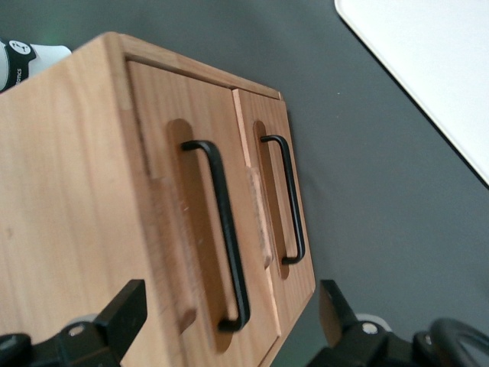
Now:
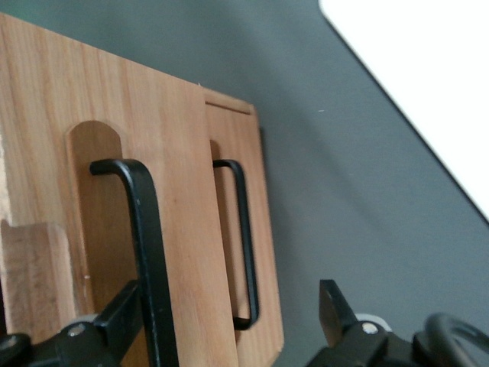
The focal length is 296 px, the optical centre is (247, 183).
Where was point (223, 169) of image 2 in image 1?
[268, 143]
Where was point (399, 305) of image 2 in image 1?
[408, 248]
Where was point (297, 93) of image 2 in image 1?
[318, 80]
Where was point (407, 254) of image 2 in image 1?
[414, 206]
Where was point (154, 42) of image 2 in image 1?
[186, 41]
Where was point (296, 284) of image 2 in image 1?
[323, 239]
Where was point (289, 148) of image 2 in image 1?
[313, 127]
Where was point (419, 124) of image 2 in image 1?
[421, 101]
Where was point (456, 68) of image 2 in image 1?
[449, 54]
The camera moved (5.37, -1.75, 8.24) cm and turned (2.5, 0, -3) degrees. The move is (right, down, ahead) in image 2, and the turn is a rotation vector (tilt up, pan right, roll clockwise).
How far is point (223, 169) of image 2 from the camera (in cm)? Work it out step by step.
Same point in image 1: (268, 143)
Lens distortion: small
With the camera's turn undone = (268, 143) rotated by (-2.5, 0, 3) degrees = (270, 157)
Shift in x = 270 - 223 = 47 px
Pixels from centre = 270 - 247 = 23 px
Depth = (focal length * move right - pixels from centre * move ahead) / shift = (296 * 5.37 - 23 * 8.24) / 47 = (1589.52 - 189.52) / 47 = 1400 / 47 = 29.8 cm
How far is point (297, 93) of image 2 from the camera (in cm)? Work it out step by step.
Same point in image 1: (318, 80)
Lens distortion: small
With the camera's turn undone = (318, 80) rotated by (-2.5, 0, 3) degrees = (322, 98)
Shift in x = 322 - 297 = 25 px
Pixels from centre = 322 - 247 = 75 px
Depth = (focal length * move right - pixels from centre * move ahead) / shift = (296 * 5.37 - 75 * 8.24) / 25 = (1589.52 - 618) / 25 = 971.52 / 25 = 38.9 cm
